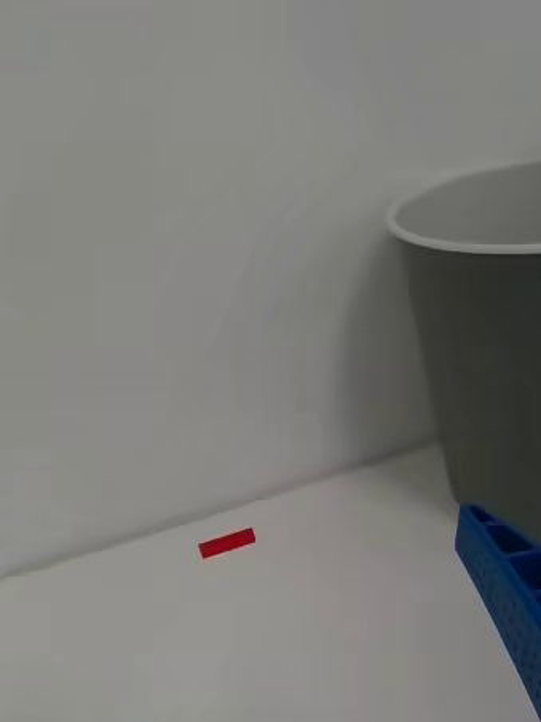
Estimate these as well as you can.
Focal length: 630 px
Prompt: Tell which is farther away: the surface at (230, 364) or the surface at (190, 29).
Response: surface at (230, 364)

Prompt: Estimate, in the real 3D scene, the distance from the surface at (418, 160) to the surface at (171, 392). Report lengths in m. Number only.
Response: 0.257

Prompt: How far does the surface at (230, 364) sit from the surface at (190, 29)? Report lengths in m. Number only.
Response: 0.238

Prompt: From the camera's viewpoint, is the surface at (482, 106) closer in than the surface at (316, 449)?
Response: Yes

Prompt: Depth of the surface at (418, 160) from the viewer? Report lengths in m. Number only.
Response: 0.475

